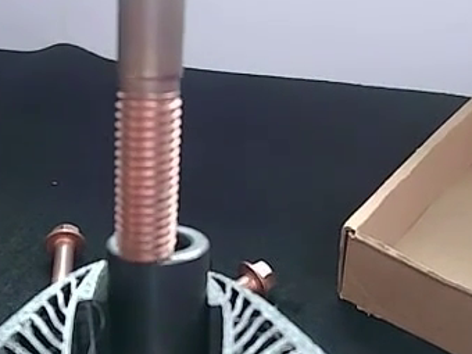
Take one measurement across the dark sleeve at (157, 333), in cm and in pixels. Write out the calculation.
Real size ≈ 1.9 cm
Edge pixels: (106, 333), (207, 333)
Size in the image = 207 - 106 = 101 px
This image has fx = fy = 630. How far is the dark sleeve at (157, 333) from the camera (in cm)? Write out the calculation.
Distance = focal length * real size / size in the image = 630 * 1.9 / 101 = 11.9 cm
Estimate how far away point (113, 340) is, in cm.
12.1
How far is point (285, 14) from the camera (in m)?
0.457
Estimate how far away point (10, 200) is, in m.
0.375
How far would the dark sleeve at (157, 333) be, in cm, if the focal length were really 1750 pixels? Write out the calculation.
Distance = focal length * real size / size in the image = 1750 * 1.9 / 101 = 32.9 cm
